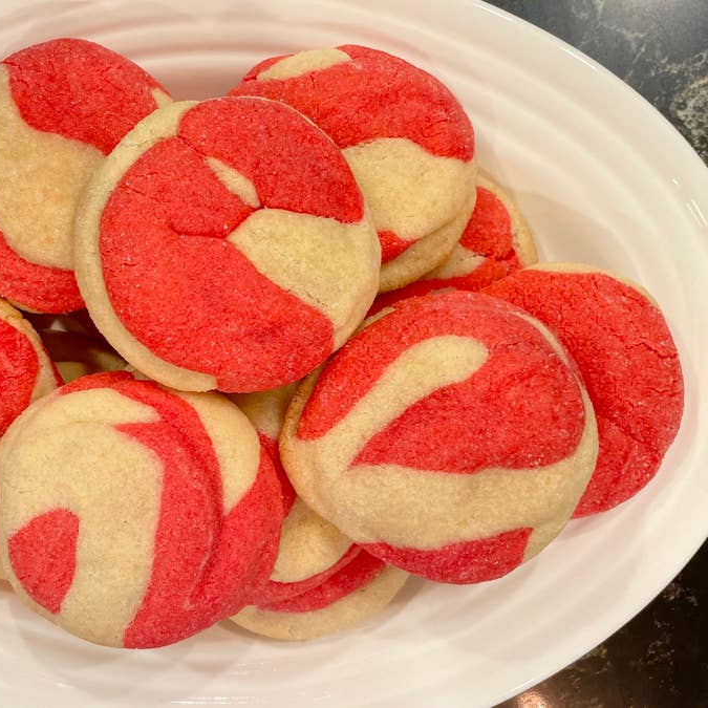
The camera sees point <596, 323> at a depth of 24.0 cm.
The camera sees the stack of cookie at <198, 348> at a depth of 21.9 cm.
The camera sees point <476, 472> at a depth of 21.9 cm.
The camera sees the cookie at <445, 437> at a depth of 21.9 cm.
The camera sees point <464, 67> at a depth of 26.7 cm.
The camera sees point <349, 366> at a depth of 23.1 cm.
